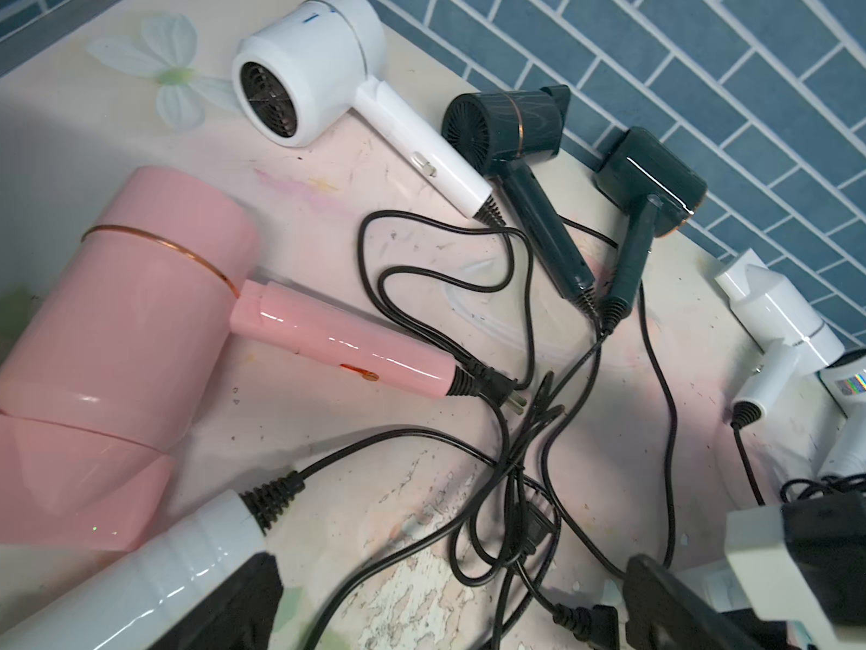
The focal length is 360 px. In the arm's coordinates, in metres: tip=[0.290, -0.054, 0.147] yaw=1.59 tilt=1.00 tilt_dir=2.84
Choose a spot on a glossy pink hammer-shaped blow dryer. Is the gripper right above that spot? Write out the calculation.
Glossy pink hammer-shaped blow dryer: at (114, 339)
Going straight down, the gripper lands at: (346, 547)
Offset right in the picture ≈ -0.114 m
Offset up in the picture ≈ 0.073 m
Picture right, in the arm's axes = (cos(yaw), sin(yaw)) = (cos(1.59), sin(1.59)) = (-0.019, 1.000)
Picture up, in the arm's axes = (-sin(yaw), cos(yaw)) = (-1.000, -0.019)
Move = offset right · picture right + offset up · picture up = -0.114 · (-0.019, 1.000) + 0.073 · (-1.000, -0.019) = (-0.071, -0.115) m
Goal = tip + move = (0.290, -0.054) + (-0.071, -0.115) = (0.219, -0.169) m
Distance to move = √((-0.071)² + (-0.115)²) = 0.135 m
Lined up (within 0.02 m)? 0.135 ≥ 0.02, so no
